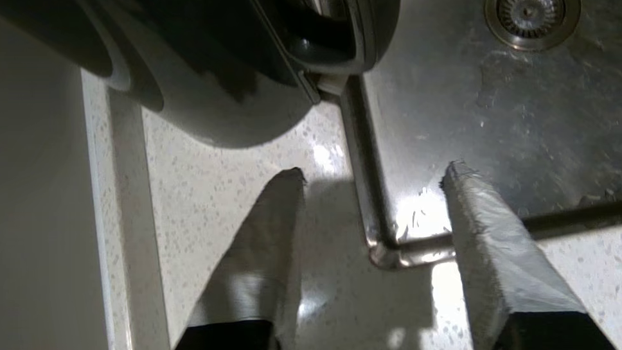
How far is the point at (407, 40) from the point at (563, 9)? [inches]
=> 8.1
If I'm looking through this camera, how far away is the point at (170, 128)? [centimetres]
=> 34.8
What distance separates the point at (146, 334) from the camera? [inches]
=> 11.9
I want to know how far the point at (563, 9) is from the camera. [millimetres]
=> 536
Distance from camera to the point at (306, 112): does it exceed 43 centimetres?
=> No.
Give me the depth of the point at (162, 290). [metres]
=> 0.322
